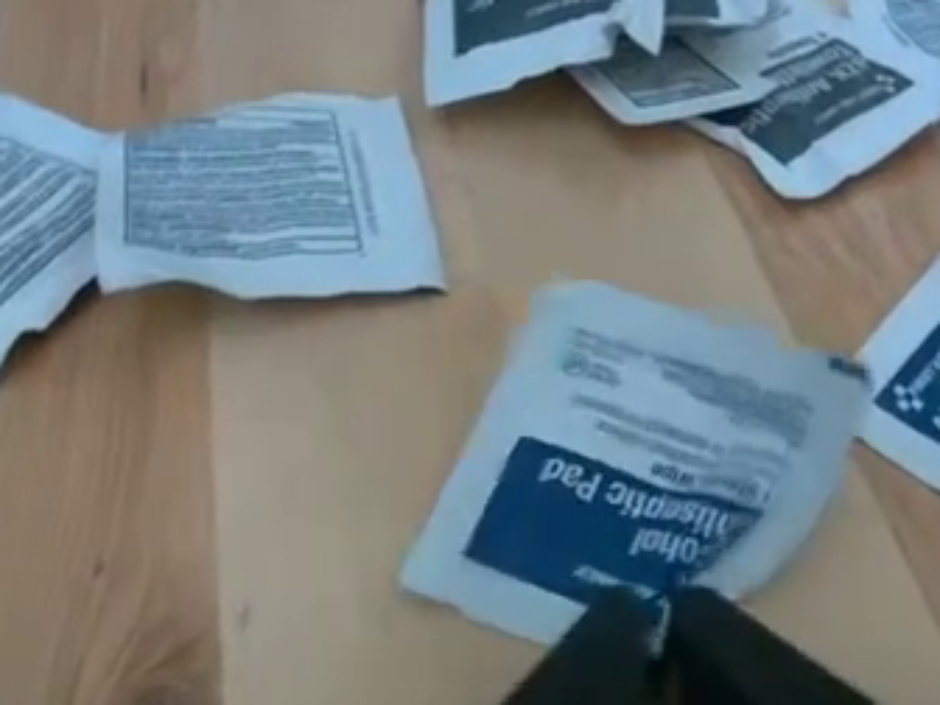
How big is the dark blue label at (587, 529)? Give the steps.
Real size: about 2.5 cm
Edge pixels: (488, 498), (703, 567)
Size in the image = sqrt((703 - 488)^2 + (567 - 498)^2) = 226 px
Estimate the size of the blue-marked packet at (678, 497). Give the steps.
Real size: about 3.9 cm
Edge pixels: (485, 412), (796, 550)
Size in the image = sqrt((796 - 485)^2 + (550 - 412)^2) = 340 px
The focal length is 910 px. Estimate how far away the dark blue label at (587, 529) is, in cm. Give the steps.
Distance = focal length * real size / size in the image = 910 * 2.5 / 226 = 10.1 cm
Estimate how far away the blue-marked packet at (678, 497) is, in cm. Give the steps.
Distance = focal length * real size / size in the image = 910 * 3.9 / 340 = 10.4 cm
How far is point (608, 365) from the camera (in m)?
0.110
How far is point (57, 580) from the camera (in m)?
0.094
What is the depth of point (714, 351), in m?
0.109
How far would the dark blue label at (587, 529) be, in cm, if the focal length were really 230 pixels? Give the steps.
Distance = focal length * real size / size in the image = 230 * 2.5 / 226 = 2.5 cm
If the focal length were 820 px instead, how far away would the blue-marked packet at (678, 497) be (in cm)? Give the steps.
Distance = focal length * real size / size in the image = 820 * 3.9 / 340 = 9.4 cm
